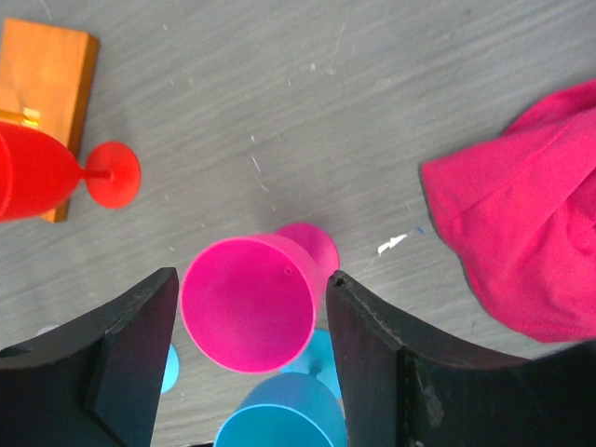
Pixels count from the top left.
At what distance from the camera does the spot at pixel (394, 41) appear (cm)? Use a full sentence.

The photo places the spot at pixel (394, 41) at a depth of 36.7 centimetres.

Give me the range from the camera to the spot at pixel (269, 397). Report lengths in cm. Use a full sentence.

From the lens, the spot at pixel (269, 397) is about 24.1 centimetres away.

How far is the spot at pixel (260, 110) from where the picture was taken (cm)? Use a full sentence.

The spot at pixel (260, 110) appears at a camera distance of 39.6 centimetres.

